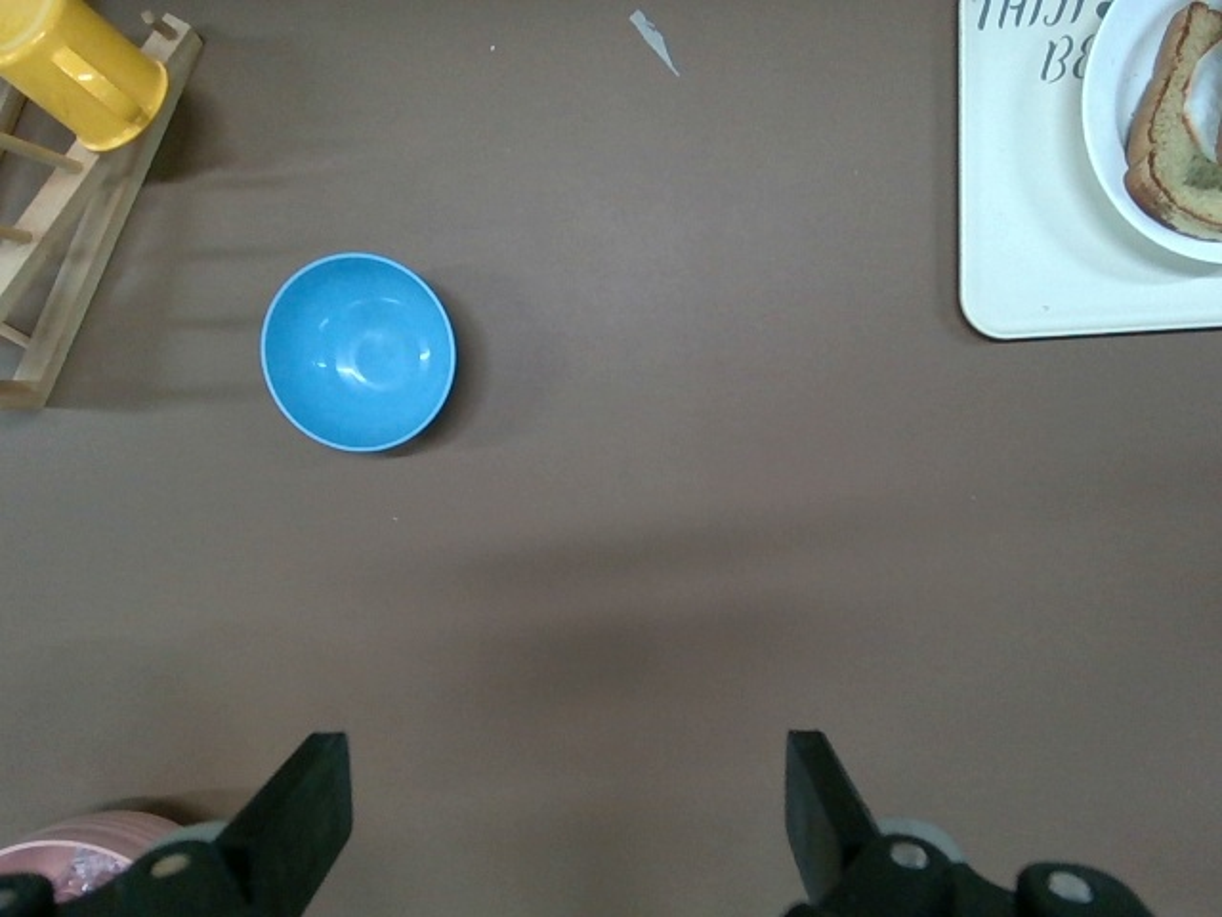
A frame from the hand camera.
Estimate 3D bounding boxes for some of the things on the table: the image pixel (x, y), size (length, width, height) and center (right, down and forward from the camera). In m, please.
1. blue bowl: [359, 354], [0.131, 0.124, 0.050], [-0.175, -0.075, 0.533] m

